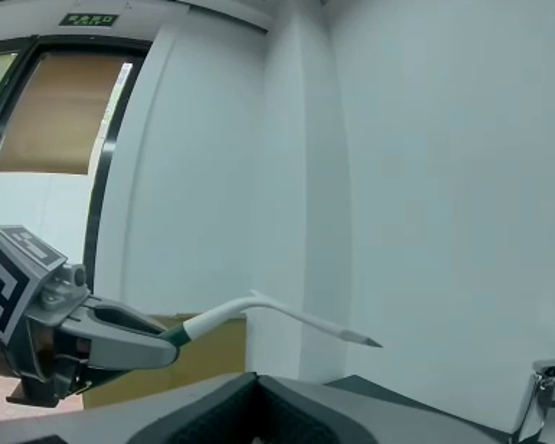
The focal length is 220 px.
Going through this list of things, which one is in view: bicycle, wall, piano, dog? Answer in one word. Wall
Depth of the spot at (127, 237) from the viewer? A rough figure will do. Close to 30 inches.
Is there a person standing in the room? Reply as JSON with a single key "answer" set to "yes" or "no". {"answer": "no"}
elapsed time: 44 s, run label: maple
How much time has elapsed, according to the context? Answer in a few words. 44 seconds
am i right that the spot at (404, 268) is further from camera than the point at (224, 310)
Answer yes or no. Yes.
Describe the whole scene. A gripper on the left holds a slim, curved white and green tool with a pointed grey tip. Behind it are pale walls, a brown panel low down, and a dark-framed opening with a brown covering. A green exit sign hangs near the top left.
